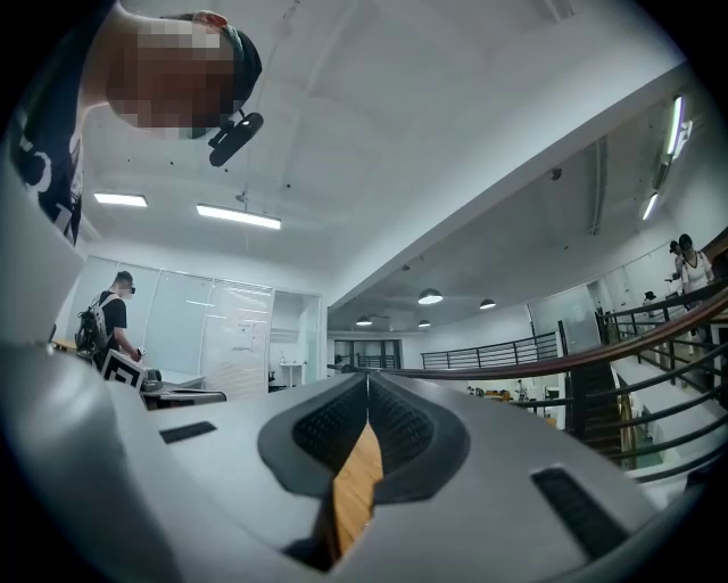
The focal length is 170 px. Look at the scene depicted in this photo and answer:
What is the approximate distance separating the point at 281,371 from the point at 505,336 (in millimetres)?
7038

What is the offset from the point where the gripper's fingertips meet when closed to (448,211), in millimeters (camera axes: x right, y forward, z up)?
(667, 1137, 705)

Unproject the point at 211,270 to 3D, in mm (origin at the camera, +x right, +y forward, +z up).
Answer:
(-2855, 2516, 394)

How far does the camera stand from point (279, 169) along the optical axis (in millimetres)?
2148

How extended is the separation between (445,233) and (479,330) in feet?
18.217

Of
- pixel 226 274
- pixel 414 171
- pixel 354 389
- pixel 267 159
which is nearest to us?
pixel 354 389

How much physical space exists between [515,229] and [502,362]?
4237 millimetres

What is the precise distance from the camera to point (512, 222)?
9.270 feet

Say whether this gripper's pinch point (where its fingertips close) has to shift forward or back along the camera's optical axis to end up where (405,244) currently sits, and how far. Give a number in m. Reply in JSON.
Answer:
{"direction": "forward", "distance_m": 1.565}

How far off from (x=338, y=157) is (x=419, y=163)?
1213mm

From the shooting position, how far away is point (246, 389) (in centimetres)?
225.6

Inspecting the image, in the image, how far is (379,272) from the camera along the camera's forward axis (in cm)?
213.6

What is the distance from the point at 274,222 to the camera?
2.115 meters

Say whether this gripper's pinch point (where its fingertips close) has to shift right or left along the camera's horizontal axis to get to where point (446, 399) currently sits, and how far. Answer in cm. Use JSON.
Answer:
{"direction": "right", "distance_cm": 4.3}

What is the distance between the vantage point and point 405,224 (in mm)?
1715

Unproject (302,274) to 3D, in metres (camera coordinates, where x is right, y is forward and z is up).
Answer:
(-1.314, 3.357, 0.343)

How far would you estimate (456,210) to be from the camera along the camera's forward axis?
1176 mm

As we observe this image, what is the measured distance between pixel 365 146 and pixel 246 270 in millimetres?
2907

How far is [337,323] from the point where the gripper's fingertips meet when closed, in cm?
613.1

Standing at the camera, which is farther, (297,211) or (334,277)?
(334,277)

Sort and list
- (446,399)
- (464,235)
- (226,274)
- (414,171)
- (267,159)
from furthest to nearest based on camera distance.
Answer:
(464,235)
(226,274)
(267,159)
(414,171)
(446,399)

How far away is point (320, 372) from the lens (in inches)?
116.28

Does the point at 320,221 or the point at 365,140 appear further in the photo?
the point at 320,221

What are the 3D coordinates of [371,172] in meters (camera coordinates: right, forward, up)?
(0.068, 2.343, 1.835)

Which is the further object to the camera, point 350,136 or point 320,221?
point 320,221

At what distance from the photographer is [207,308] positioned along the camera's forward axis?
2.316 metres

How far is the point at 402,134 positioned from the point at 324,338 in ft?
11.633
